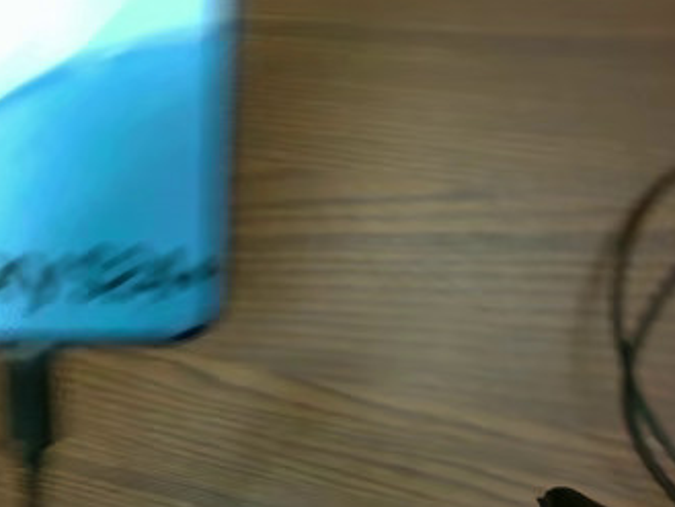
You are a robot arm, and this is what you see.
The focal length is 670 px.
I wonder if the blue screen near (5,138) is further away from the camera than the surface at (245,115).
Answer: No
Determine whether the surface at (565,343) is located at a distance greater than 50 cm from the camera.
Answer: No
